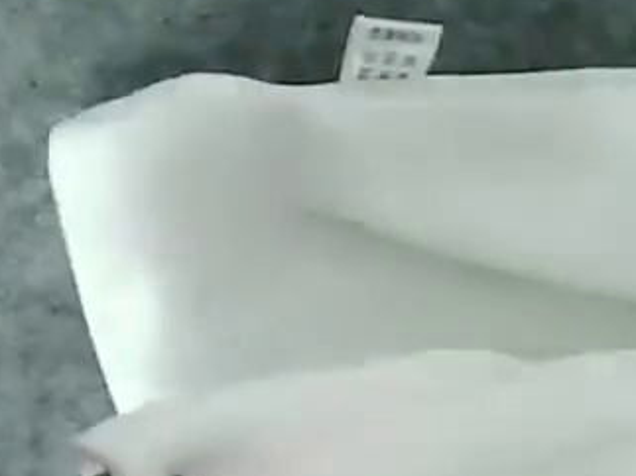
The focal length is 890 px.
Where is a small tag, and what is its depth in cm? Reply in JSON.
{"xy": [386, 48], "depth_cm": 16.4}
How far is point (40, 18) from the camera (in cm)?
16.3
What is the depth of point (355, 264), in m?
0.163
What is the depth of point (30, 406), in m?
0.181
